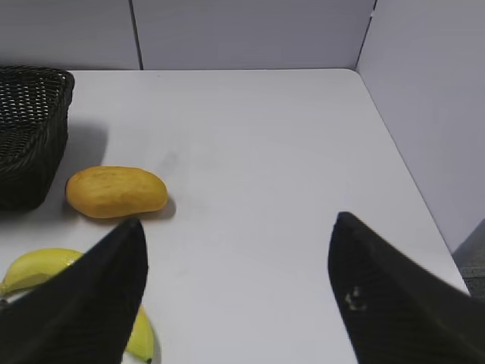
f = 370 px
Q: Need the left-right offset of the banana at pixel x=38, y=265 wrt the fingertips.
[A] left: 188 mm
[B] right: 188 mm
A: A
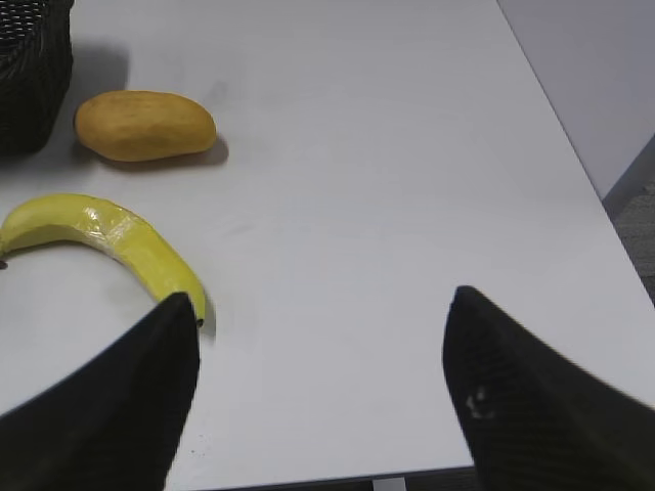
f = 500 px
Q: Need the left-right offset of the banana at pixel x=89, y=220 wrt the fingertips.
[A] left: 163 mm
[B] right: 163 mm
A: A
